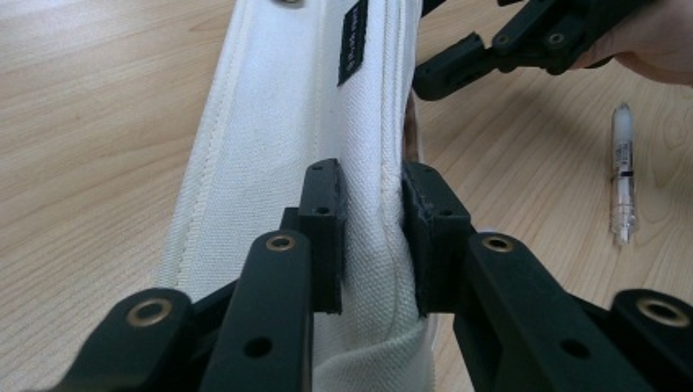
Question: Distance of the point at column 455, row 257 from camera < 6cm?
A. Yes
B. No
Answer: B. No

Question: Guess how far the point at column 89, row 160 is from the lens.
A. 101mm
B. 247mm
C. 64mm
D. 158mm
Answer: D. 158mm

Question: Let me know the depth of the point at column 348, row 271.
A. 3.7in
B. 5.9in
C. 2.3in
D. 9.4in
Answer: A. 3.7in

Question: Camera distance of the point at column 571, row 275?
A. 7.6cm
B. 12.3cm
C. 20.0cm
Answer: C. 20.0cm

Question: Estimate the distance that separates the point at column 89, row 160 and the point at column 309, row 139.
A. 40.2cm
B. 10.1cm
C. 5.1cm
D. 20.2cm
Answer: B. 10.1cm

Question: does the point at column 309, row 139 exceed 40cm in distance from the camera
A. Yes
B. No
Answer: B. No

